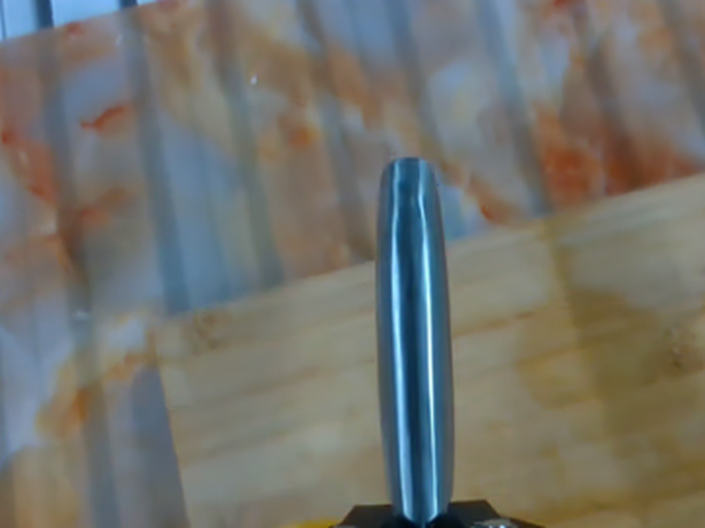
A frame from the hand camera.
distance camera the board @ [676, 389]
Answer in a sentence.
The board @ [676, 389] appears at a camera distance of 324 millimeters.
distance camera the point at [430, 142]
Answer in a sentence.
The point at [430, 142] appears at a camera distance of 387 millimeters.
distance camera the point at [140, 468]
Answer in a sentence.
The point at [140, 468] appears at a camera distance of 359 millimeters.
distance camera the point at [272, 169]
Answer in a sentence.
The point at [272, 169] appears at a camera distance of 392 millimeters.
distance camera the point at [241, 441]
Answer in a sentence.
The point at [241, 441] appears at a camera distance of 340 millimeters.
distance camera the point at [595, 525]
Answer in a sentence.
The point at [595, 525] appears at a camera distance of 314 millimeters.
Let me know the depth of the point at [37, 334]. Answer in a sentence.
The point at [37, 334] sits 382 millimeters from the camera.
